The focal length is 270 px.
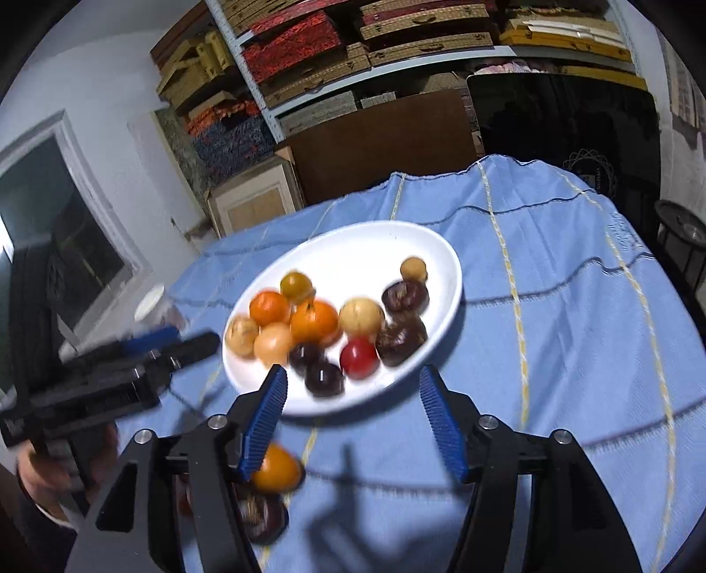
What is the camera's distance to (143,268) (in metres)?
1.130

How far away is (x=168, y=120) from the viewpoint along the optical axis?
42.39 inches

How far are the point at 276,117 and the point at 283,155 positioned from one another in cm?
22.3

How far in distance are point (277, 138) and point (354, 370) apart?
1.357 metres

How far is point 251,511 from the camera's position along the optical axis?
14.0 cm

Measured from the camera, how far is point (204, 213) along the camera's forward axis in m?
1.452

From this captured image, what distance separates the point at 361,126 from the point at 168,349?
1.195 meters

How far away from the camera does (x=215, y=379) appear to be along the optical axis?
0.283m

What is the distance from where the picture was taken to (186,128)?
120.3cm

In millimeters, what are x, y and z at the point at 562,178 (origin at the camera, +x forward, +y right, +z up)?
(315, 340, 200)

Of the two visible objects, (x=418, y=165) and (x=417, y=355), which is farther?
(x=418, y=165)

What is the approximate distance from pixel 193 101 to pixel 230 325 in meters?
1.698

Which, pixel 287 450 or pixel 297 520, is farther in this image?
pixel 287 450

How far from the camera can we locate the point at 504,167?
0.376 metres

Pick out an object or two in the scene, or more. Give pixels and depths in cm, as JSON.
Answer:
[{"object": "white plate", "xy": [353, 247], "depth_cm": 34.9}]

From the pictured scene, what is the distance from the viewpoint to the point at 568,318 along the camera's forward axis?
0.163 metres

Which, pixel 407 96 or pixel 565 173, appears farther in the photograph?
pixel 407 96

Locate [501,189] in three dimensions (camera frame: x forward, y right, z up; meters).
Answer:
(0.348, 0.224, 0.170)
